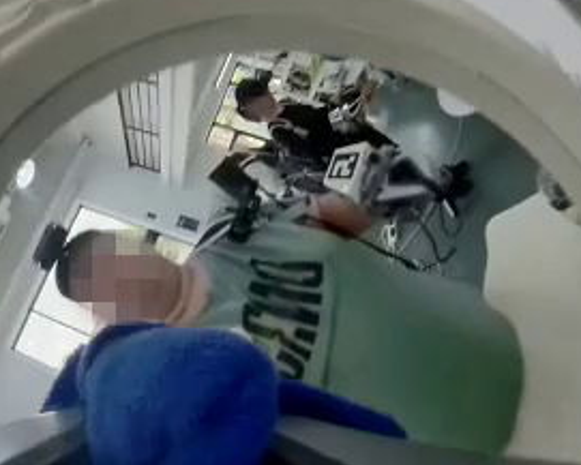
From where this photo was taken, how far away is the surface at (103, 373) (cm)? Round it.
~8 centimeters
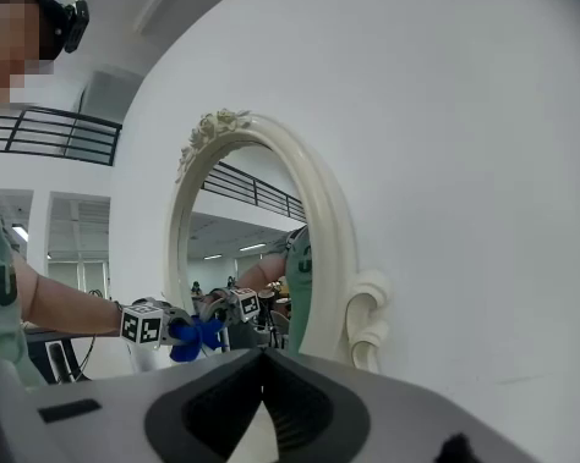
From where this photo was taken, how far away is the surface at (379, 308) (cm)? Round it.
~23 centimeters
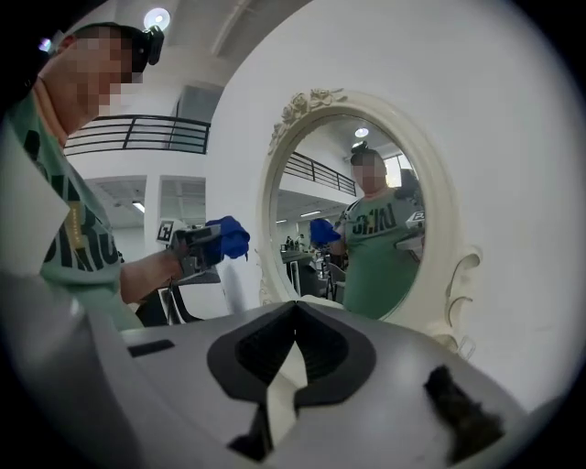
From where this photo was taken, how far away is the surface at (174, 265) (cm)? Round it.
~26 centimeters
